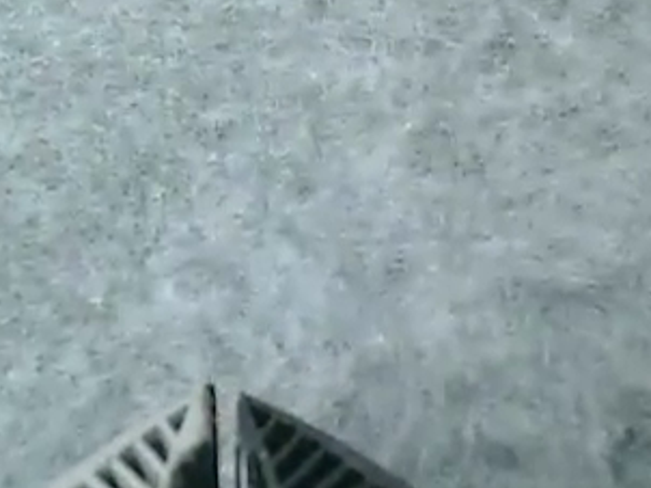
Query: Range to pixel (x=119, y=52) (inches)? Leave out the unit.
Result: 7.8
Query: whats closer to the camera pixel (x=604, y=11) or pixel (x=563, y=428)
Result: pixel (x=563, y=428)
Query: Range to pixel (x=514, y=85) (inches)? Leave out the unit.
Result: 7.7
